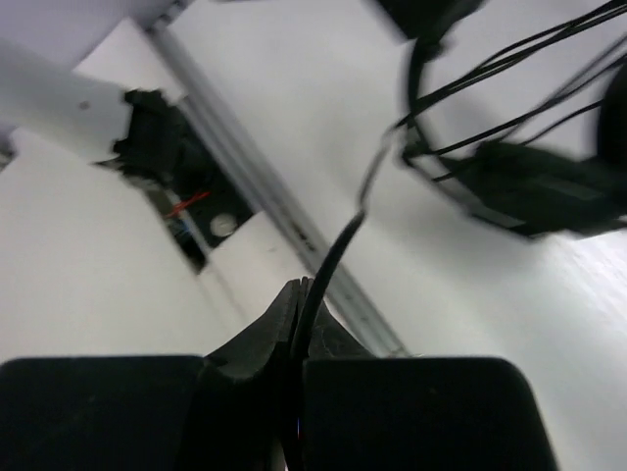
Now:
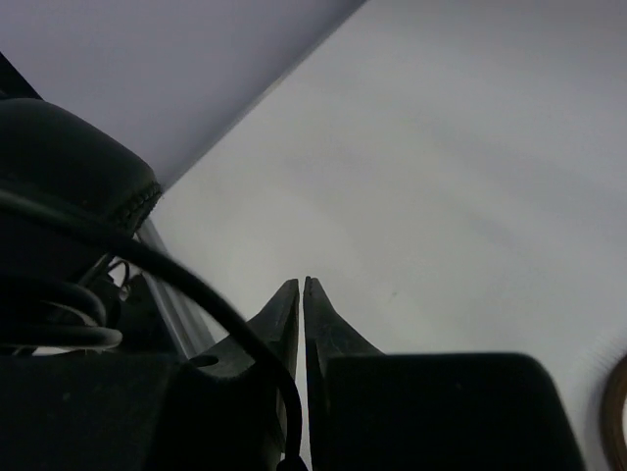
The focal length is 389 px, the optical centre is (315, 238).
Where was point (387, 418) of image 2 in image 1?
on the gripper
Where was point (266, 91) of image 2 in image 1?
out of view
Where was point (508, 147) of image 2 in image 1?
out of view
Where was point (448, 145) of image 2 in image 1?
out of view
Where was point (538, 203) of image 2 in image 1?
out of view
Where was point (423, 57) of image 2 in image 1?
out of view
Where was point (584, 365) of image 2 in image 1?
out of view
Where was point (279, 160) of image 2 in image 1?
out of view
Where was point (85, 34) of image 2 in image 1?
out of view
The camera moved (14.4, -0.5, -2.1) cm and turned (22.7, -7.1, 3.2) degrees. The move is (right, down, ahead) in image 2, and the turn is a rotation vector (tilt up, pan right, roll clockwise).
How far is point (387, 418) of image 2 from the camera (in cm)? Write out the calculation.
Same point in image 1: it moves with the camera, so can't triangulate
Depth by eye ≈ 3.1 cm
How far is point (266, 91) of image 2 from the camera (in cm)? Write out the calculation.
Same point in image 1: out of view, so can't triangulate
Depth by eye ≈ 67.2 cm
